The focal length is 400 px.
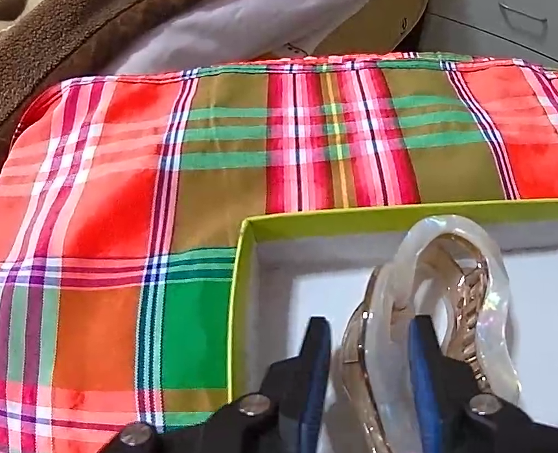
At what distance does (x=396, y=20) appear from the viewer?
0.653 meters

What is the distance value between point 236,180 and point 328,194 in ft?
0.141

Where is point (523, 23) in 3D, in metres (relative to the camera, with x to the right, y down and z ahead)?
(0.468, -0.418, 0.611)

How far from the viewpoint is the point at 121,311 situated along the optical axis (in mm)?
152

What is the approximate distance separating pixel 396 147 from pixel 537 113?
0.317ft

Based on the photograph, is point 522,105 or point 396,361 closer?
point 396,361

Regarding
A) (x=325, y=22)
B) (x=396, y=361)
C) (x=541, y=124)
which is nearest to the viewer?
(x=396, y=361)

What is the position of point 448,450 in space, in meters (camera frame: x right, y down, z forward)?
(0.030, 0.043, 0.062)

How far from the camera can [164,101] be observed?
0.214 m

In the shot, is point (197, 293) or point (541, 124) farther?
point (541, 124)

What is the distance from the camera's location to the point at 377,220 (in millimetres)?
135

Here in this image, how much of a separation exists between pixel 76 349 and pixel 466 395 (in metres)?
0.144

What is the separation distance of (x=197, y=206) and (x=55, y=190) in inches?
3.30

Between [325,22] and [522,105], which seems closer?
[522,105]

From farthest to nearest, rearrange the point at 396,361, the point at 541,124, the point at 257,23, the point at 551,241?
the point at 257,23 > the point at 541,124 > the point at 551,241 > the point at 396,361

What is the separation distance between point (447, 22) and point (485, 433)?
2.810 feet

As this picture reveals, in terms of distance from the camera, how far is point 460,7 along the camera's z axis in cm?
66.5

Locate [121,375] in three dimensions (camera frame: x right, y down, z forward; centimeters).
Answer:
(-6.3, 5.6, 13.9)

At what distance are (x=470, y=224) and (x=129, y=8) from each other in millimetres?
344

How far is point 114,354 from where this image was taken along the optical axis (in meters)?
0.143

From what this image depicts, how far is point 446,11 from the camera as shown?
688 millimetres

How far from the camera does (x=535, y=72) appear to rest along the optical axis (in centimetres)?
21.3

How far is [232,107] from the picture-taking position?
0.207 meters
